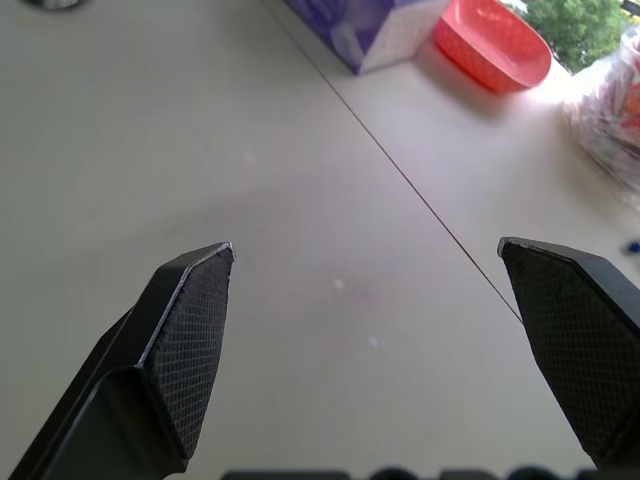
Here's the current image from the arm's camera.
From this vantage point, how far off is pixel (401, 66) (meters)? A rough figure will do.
That's 0.38 m.
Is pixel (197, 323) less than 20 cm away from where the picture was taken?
yes
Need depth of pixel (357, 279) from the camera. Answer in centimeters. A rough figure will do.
Roughly 23 cm.
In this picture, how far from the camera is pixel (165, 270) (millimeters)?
Its depth is about 77 mm.
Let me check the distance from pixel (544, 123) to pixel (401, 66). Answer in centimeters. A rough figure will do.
Just about 19 cm.
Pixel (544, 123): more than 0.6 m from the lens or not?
no
